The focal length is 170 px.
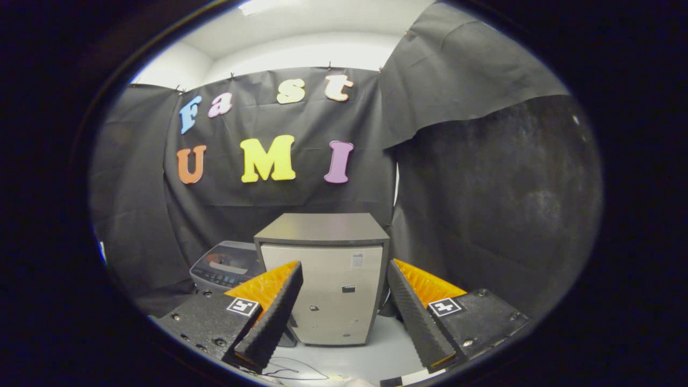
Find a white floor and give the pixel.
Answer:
(371,358)

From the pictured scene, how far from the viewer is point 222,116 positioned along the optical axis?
0.872 metres

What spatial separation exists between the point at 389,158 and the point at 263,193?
84.5 centimetres

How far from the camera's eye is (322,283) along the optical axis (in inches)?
18.92

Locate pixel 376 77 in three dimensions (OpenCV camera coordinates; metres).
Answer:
(0.213, -1.048, 1.015)

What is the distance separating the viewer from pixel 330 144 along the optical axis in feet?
3.404

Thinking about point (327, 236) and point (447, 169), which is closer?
point (327, 236)

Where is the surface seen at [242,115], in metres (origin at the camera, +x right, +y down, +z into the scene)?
(-0.739, -0.640, 0.905)

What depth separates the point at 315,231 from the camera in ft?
1.730

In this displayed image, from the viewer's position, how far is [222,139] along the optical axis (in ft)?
2.968

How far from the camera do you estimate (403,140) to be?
0.785 meters

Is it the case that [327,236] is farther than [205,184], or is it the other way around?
[205,184]

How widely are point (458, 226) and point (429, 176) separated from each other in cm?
29.7

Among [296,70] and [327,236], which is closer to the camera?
[327,236]

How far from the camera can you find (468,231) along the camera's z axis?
0.520m

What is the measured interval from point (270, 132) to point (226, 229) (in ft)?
2.752

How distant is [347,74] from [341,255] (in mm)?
1332

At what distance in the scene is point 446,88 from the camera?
0.422 meters
